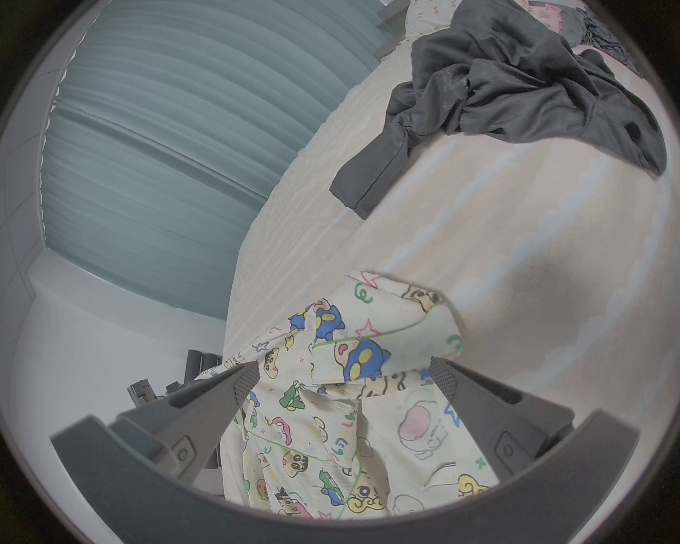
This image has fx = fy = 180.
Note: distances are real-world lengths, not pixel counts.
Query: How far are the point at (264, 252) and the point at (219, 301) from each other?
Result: 172 centimeters
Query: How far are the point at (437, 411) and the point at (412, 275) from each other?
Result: 12 centimeters
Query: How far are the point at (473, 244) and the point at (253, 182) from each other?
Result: 140 centimeters
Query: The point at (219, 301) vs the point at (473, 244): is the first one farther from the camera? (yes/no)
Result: yes
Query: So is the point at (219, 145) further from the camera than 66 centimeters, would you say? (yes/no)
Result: yes
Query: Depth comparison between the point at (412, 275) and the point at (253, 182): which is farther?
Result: the point at (253, 182)
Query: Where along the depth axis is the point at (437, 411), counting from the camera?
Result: 10 centimeters
